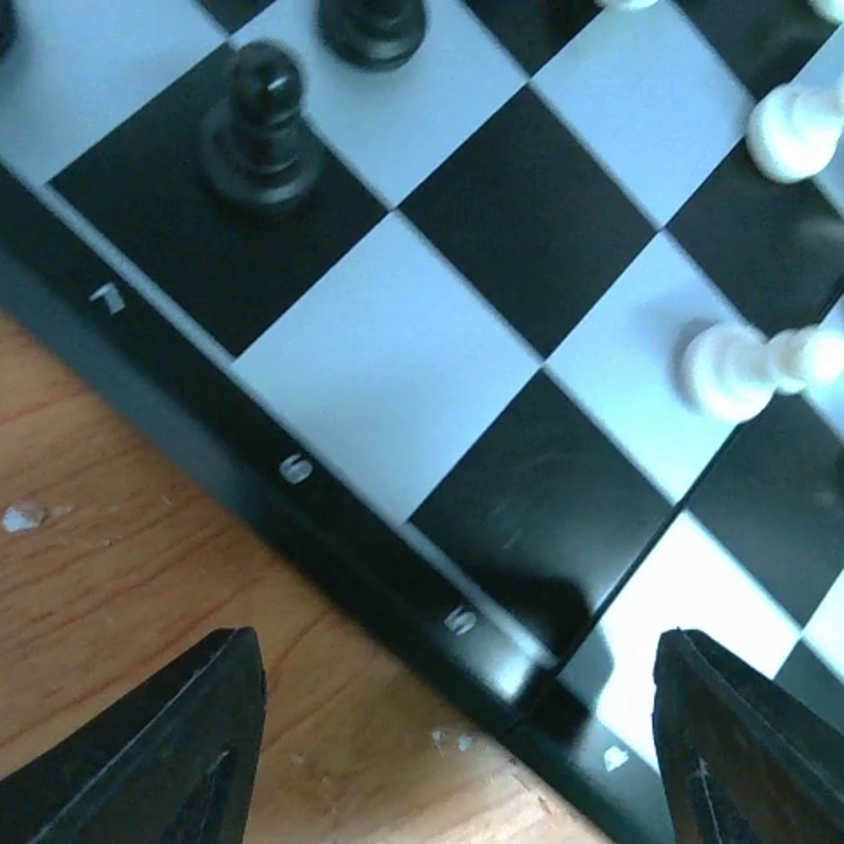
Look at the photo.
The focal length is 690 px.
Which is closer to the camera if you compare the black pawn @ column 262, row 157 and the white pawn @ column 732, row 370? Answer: the black pawn
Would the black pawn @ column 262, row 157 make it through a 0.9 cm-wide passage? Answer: no
